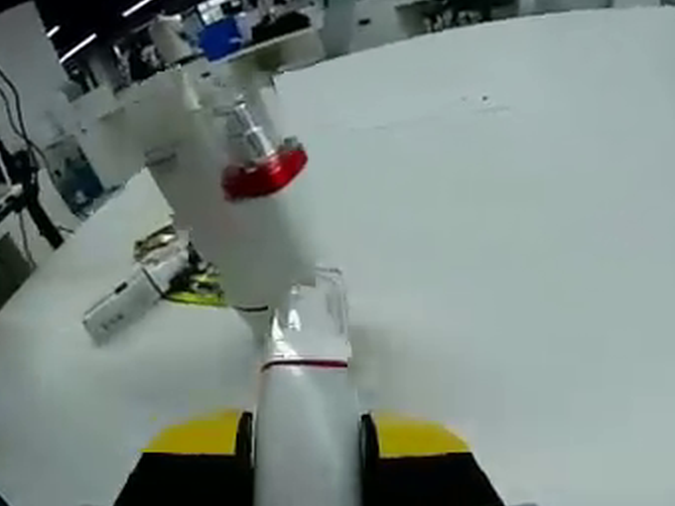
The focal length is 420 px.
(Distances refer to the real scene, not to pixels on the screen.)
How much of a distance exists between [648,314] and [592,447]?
0.09 metres

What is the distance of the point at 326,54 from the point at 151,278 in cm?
204.3

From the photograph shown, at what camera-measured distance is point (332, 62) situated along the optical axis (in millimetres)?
1060

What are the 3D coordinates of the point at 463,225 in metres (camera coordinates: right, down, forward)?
(0.099, -0.021, 0.319)

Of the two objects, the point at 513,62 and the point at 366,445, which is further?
the point at 513,62

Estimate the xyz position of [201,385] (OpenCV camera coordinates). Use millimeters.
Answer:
(-95, 95, 276)

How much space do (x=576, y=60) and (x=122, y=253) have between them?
72.8 centimetres

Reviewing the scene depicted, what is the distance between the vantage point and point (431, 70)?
68.7 centimetres

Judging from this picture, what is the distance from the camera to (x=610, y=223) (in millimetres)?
260

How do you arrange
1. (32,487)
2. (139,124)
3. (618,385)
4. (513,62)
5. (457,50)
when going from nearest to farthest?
(618,385)
(139,124)
(32,487)
(513,62)
(457,50)

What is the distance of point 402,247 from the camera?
0.33 metres

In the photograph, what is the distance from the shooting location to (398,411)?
0.701 ft

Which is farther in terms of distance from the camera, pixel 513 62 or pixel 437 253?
pixel 513 62

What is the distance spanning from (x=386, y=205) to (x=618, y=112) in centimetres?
29.0

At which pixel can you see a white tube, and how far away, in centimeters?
(304, 499), 8.3 centimeters

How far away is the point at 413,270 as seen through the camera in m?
0.30

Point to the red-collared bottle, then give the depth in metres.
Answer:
[259, 157], 0.189 metres

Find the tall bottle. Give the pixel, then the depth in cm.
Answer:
(213, 207), 22.7 cm

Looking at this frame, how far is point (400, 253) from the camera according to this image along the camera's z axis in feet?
1.05

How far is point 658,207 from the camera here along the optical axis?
9.88 inches
